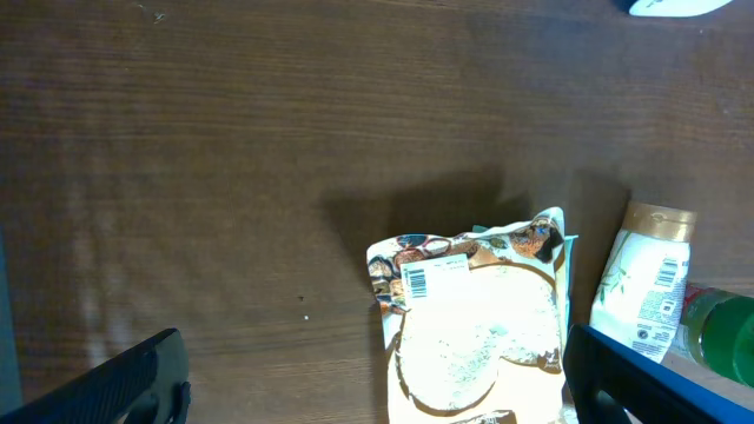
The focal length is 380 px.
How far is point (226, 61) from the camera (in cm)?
27.7
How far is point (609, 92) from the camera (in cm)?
33.9
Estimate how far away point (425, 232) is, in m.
0.317
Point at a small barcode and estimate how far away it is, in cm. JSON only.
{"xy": [417, 280], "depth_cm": 28.0}
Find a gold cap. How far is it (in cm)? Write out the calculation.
Pixel: (661, 223)
Edges: (656, 237), (661, 207)
Size in the image = √((661 − 656)² + (237 − 207)²) = 30 px
True size ≈ 2.5 cm
Depth = focal length × true size / size in the image = 380 × 2.5 / 30 = 31.7 cm
